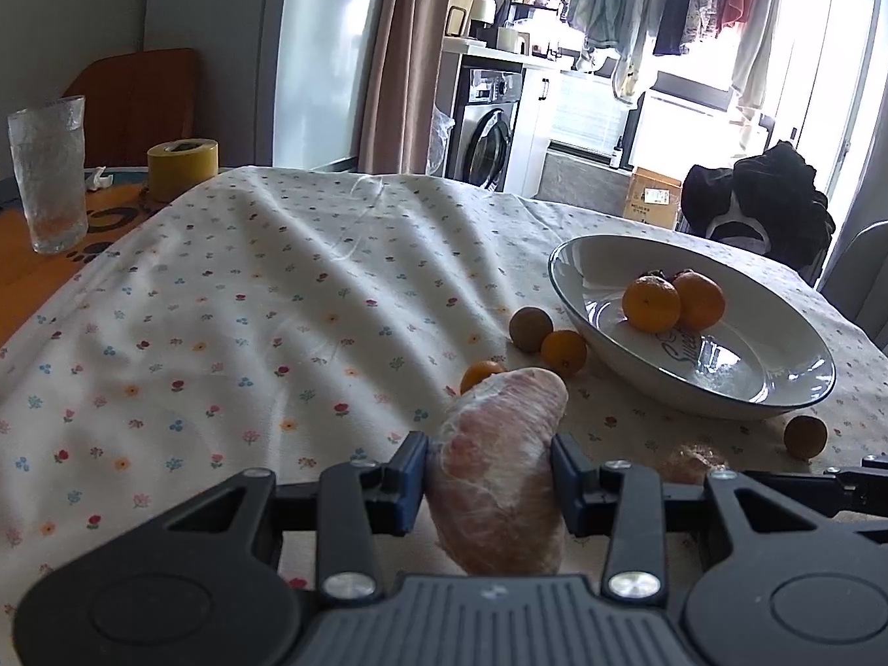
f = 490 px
<question>If pixels are streamed from the bottom row upward, does the peeled pomelo segment arrive before the brown fruit at (531, 330)?</question>
<answer>yes</answer>
<question>Someone says the peeled pomelo segment is nearer to the camera than the brown fruit at (531, 330). Are they right?</question>
<answer>yes</answer>
